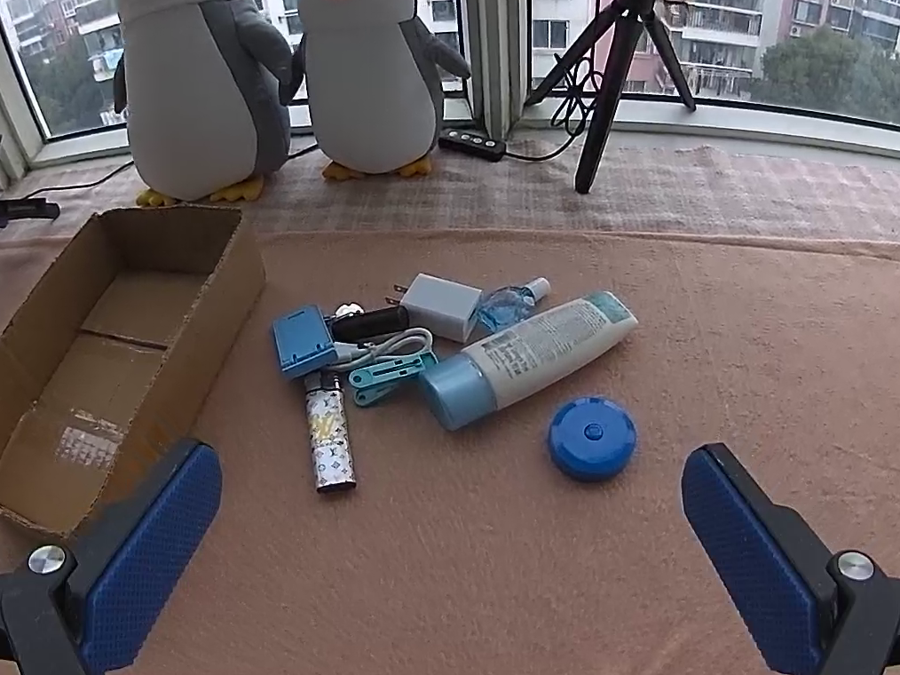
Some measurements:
Q: right or left: to end up in the horizontal centre of the frame, which way does the black tripod at (631, 15) move?
A: left
Q: Is the 0.02 m opening of the gripper wide enough for the white tube at (513, 364)? True or false?
A: False.
Q: In the image, to move the white tube at (513, 364) to the black tripod at (631, 15), is the direction down or up?
A: up
